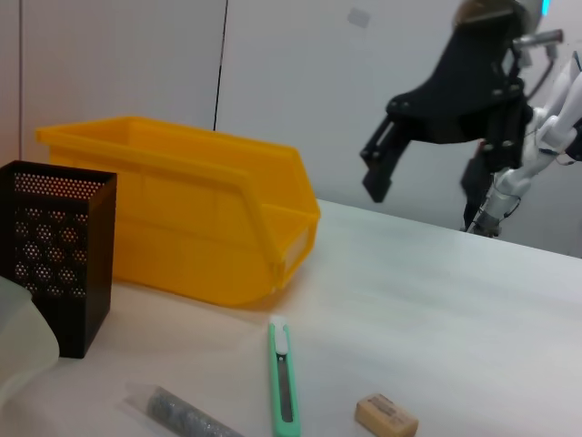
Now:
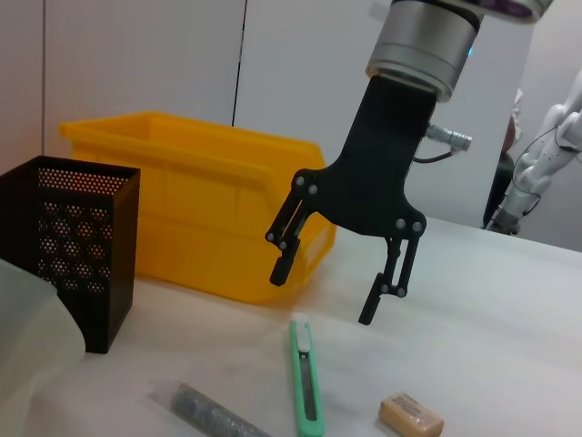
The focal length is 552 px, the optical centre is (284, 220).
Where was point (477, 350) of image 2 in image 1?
[454, 351]
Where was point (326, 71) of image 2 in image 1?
[306, 75]
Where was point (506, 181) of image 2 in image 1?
[488, 184]
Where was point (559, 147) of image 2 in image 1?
[539, 150]
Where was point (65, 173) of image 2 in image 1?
[42, 178]
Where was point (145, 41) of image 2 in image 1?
[124, 45]
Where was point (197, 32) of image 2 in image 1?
[177, 36]
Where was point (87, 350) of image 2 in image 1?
[62, 355]
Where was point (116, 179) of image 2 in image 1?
[93, 184]
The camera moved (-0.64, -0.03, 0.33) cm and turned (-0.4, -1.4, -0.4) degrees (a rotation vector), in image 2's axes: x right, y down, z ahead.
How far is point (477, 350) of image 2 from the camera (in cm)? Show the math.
Same point in image 1: (454, 351)
Lens distortion: small
Corrected for the turn = (454, 351) rotated by (0.4, 1.4, 0.4) degrees = (468, 349)
Shift in x = 468 - 477 = -9 px, too small to triangulate
Depth ≈ 44.6 cm
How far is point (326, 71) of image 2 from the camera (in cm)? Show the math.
Same point in image 1: (306, 75)
Lens distortion: small
Corrected for the turn = (306, 75) rotated by (0.4, 1.4, 0.4) degrees = (321, 71)
Shift in x = 321 - 326 = -5 px, too small to triangulate
Depth ≈ 82.2 cm
